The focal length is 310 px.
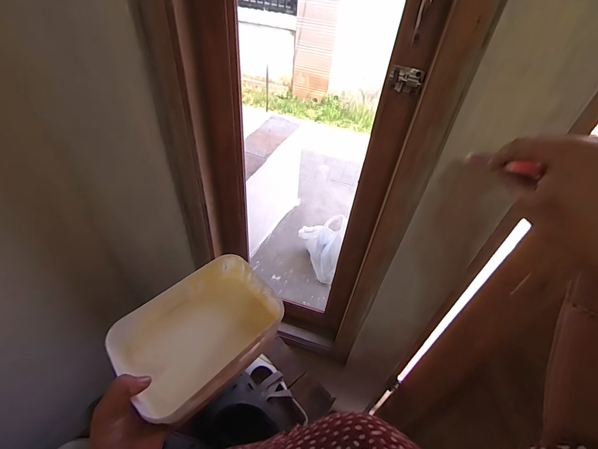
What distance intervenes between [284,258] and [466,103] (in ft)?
4.249

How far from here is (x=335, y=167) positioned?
98.82 inches

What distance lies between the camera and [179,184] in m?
0.647

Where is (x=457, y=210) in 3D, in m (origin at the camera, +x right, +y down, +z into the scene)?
(0.250, -0.021, 0.481)

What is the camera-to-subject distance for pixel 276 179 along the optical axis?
1.602 meters

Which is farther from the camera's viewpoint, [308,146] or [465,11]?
[308,146]

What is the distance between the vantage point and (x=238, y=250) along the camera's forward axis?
832 mm

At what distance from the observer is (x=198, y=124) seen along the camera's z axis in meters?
0.579

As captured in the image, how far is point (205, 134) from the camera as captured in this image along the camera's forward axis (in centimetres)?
59.7

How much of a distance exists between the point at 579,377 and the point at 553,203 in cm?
17.9

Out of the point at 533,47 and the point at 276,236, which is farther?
the point at 276,236

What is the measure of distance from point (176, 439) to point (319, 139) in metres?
2.354

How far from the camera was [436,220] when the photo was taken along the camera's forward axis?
20.14 inches

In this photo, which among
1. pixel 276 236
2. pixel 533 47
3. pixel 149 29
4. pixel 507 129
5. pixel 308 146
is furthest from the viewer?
pixel 308 146

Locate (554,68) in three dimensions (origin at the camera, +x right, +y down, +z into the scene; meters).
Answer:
(0.281, -0.171, 0.337)

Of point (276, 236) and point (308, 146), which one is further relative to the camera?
point (308, 146)

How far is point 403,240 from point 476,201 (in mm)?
140

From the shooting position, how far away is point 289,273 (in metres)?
1.534

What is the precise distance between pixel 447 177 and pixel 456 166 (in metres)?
0.022

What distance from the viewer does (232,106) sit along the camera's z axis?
0.595 meters

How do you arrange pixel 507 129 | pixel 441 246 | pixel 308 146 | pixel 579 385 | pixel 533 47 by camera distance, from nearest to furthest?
pixel 579 385 < pixel 533 47 < pixel 507 129 < pixel 441 246 < pixel 308 146

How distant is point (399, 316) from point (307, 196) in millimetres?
1458

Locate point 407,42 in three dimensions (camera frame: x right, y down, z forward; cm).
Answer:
(15.8, -26.4, 44.4)
